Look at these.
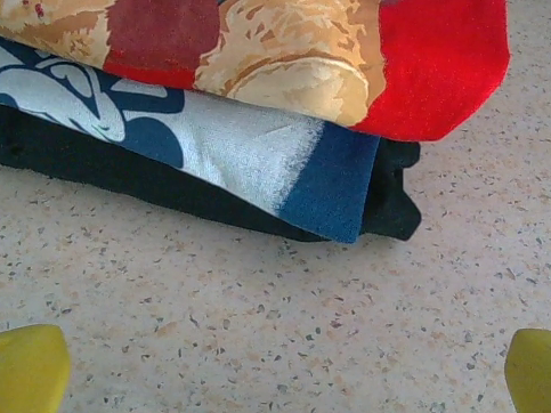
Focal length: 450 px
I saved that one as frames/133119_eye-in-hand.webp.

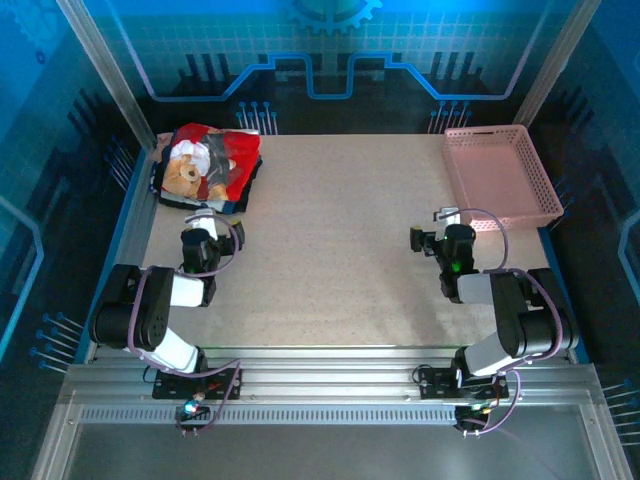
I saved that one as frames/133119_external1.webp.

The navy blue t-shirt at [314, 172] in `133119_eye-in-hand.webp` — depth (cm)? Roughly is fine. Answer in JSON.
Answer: {"value_cm": 15}
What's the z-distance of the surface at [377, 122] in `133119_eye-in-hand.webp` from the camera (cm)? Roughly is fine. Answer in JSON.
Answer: {"value_cm": 14}
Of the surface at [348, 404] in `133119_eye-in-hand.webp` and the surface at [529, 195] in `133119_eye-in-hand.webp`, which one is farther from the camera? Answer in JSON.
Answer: {"value": "surface at [529, 195] in `133119_eye-in-hand.webp`"}
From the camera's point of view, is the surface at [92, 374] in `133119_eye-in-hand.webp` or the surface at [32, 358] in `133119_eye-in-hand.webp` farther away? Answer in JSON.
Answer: {"value": "surface at [92, 374] in `133119_eye-in-hand.webp`"}
